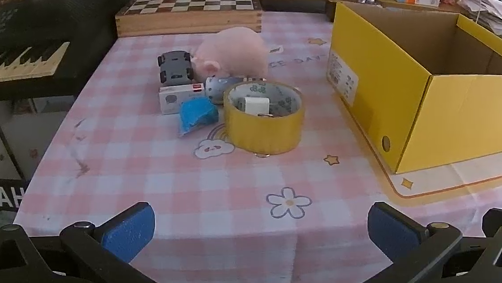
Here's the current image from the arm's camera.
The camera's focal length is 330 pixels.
**Question:** Estimate how far from the lens the wooden chess box seen at 188,13 is. In mm, please.
**Answer:** 589

**Question:** Estimate how far from the lens the pink checked tablecloth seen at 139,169 is. In mm, please.
**Answer:** 320

**Question:** Can you tell how far the white rectangular box seen at 179,98 is from the camera? In mm, please.
**Answer:** 389

**Question:** Identify whichever of the pink plush pig and the yellow tape roll lies farther from the camera.
**Answer:** pink plush pig

**Question:** What's the minimum gripper opening that fits around the grey toy car? In mm, please.
**Answer:** 42

**Question:** will need to grip the blue packet, how wide is it
In mm, please.
**Answer:** 44

